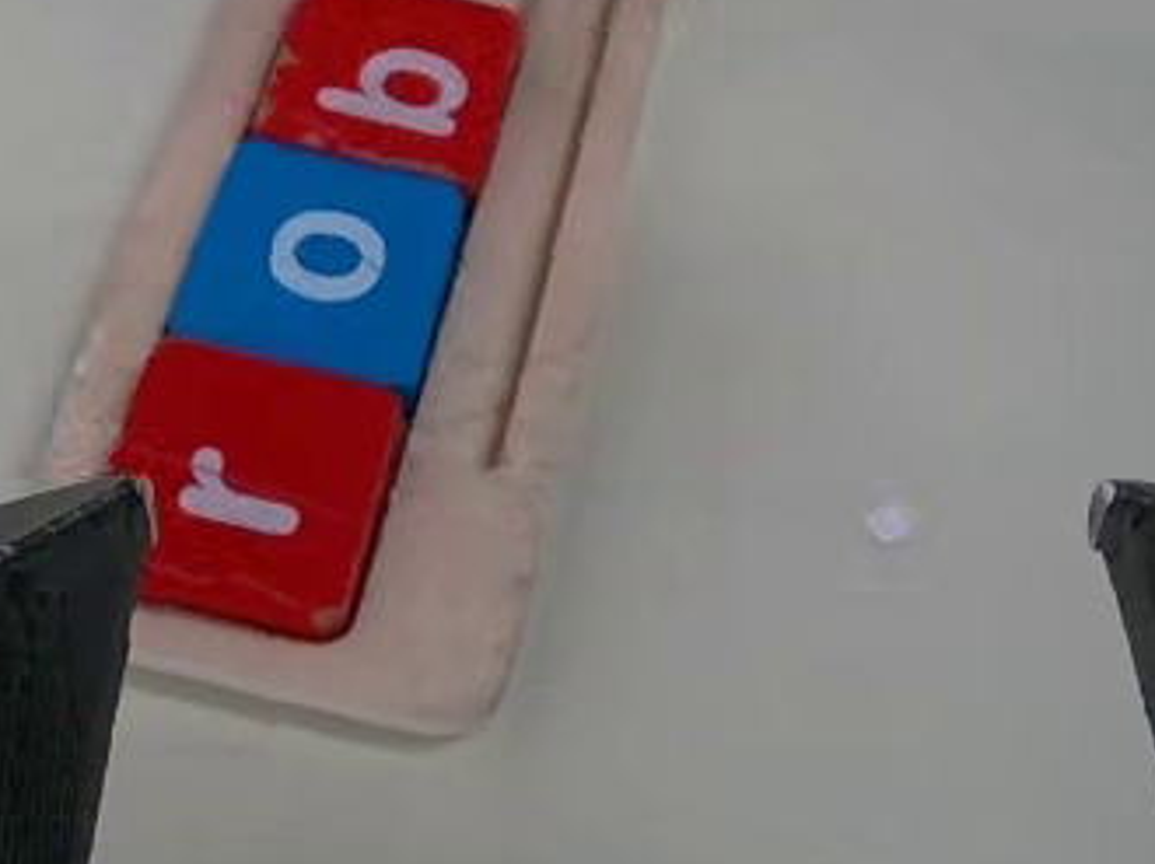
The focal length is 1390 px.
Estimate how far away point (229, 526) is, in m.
0.160
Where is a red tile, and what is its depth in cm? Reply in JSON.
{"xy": [264, 456], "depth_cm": 16.4}
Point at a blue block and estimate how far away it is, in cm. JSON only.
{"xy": [327, 257], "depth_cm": 17.7}
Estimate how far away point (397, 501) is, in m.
0.166
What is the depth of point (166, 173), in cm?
18.8
